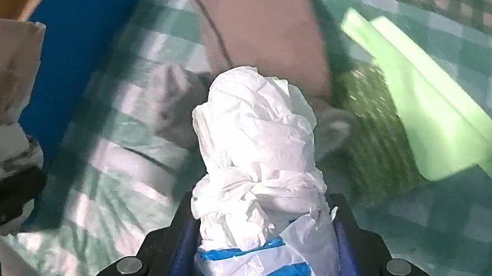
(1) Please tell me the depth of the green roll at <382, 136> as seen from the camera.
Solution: Close to 9.8 inches.
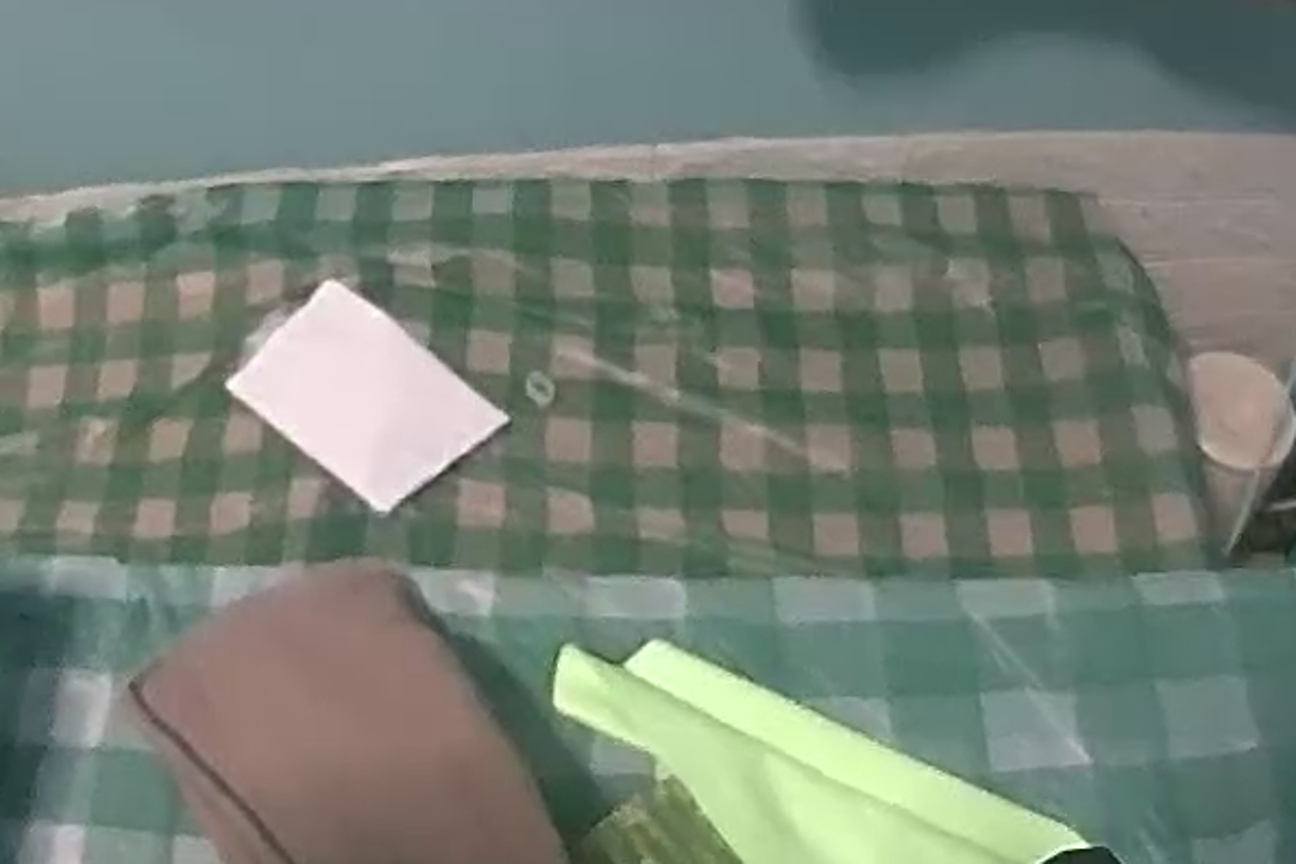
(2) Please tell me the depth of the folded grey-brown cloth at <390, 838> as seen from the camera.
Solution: Close to 14.7 inches.
